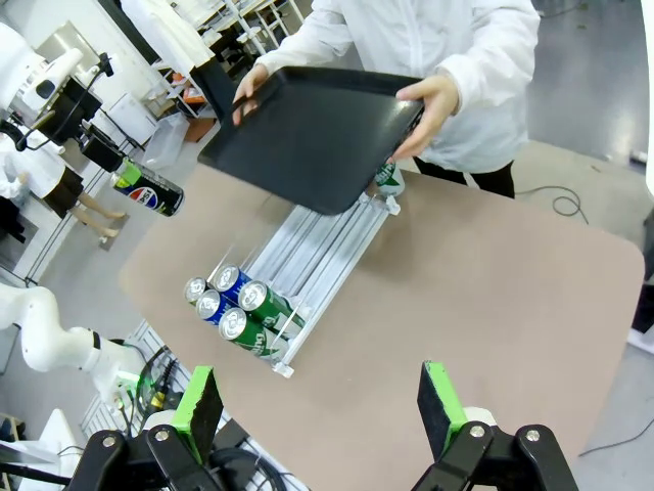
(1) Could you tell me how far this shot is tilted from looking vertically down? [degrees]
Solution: 41 degrees
